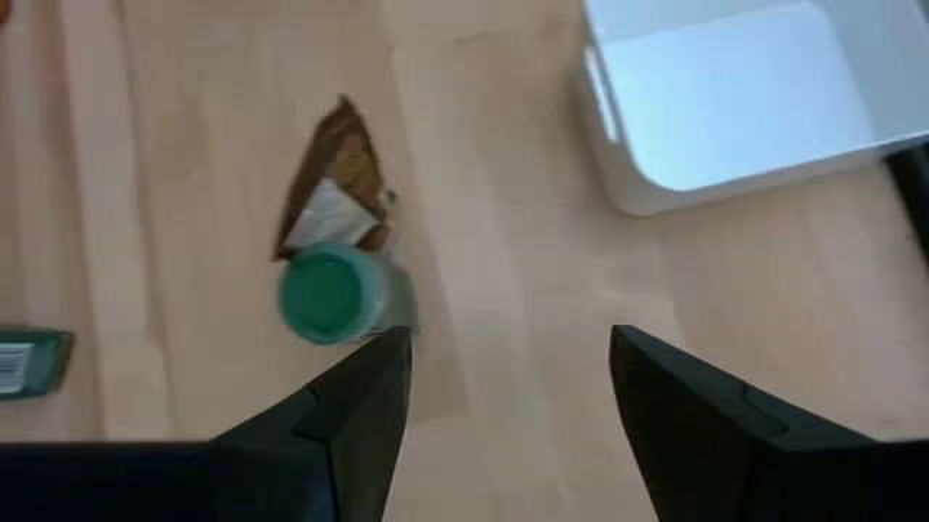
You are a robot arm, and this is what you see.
[INFO] fingers to the green-lidded jar at (346, 292) forward along the approach axis: 88mm
[INFO] the green-lidded jar at (346, 292) left/right of gripper: left
